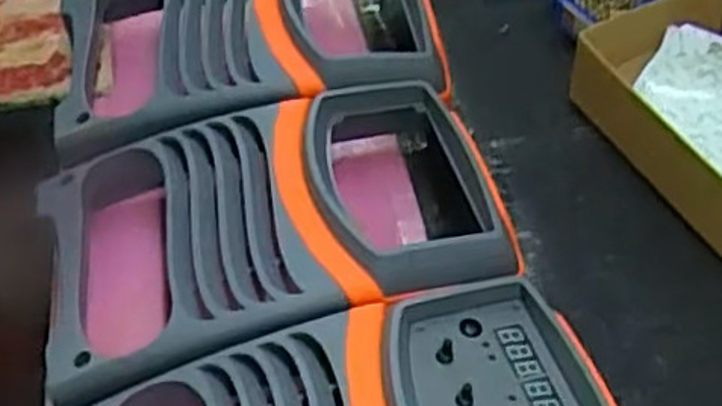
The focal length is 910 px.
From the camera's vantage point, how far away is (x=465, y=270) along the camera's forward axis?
595 millimetres

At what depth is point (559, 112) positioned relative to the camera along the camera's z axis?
2.667 feet

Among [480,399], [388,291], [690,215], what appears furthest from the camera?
[690,215]

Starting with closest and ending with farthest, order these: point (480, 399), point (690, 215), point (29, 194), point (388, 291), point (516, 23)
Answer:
point (480, 399)
point (388, 291)
point (690, 215)
point (516, 23)
point (29, 194)

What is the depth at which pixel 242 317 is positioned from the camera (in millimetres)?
578

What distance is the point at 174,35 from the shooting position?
2.997 feet

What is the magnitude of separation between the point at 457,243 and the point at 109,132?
29.8cm

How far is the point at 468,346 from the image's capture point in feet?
1.849

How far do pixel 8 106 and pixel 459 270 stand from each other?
18.16 inches

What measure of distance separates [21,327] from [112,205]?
1.576ft

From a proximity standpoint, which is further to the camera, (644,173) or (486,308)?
(644,173)

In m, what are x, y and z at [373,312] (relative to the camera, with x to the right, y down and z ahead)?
(0.008, 0.069, 0.576)

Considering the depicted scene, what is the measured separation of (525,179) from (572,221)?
0.185 ft

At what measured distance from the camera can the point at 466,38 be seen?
0.913 m

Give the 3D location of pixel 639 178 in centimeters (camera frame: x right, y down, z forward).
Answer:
(23.6, -2.1, 76.3)

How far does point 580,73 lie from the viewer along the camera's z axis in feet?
2.595

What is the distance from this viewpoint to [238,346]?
1.839 ft

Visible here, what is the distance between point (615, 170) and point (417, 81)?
0.630 ft

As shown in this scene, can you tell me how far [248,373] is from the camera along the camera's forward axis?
557 mm

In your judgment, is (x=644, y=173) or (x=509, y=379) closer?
(x=509, y=379)

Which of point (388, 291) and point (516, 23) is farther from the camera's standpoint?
point (516, 23)

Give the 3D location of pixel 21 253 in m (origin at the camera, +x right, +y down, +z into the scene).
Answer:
(-0.402, 0.060, 1.102)

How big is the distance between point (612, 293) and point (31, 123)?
51.2 cm
